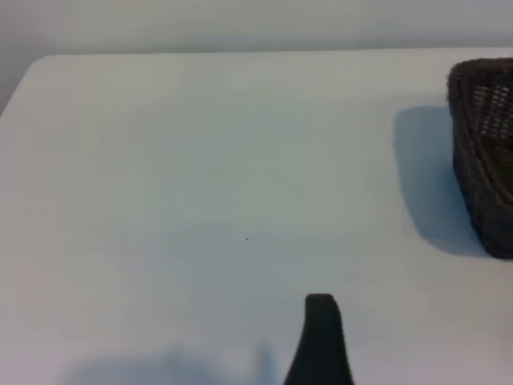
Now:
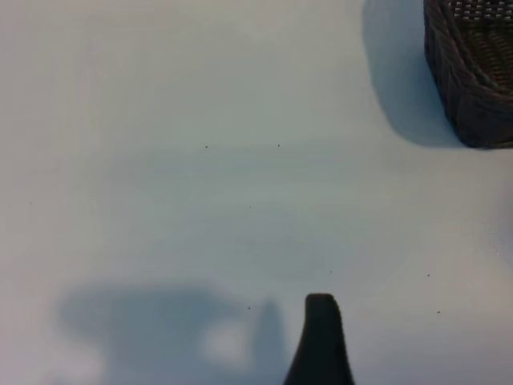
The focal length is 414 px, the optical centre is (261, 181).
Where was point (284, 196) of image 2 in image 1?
[312, 289]
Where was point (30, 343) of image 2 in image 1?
out of view
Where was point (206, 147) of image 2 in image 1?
[243, 233]
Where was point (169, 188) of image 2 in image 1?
[205, 269]
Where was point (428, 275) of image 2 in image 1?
out of view
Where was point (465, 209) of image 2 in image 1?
[490, 322]
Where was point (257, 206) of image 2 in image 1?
[286, 296]
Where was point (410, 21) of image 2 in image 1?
[439, 134]
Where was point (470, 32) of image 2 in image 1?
[497, 148]
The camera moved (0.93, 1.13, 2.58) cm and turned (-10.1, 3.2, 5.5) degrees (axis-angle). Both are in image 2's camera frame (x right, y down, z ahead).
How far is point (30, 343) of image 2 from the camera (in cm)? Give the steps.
In image 1: out of view, so can't triangulate
Depth by eye: about 24.5 cm
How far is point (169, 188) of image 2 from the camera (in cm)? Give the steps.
In image 1: (205, 269)
Lens distortion: small
Without the rotation = (205, 269) rotated by (10.1, -3.2, -5.5) degrees = (188, 201)
Disparity in x = 188 - 169 = 19 px
Pixels from centre = 188 - 261 = -73 px
Depth = (focal length * move right - pixels from centre * move ahead) / disparity = (414 * 0.93 - (-73) * 2.58) / 19 = (385.02 - (-188.34)) / 19 = 573.36 / 19 = 30.2 cm
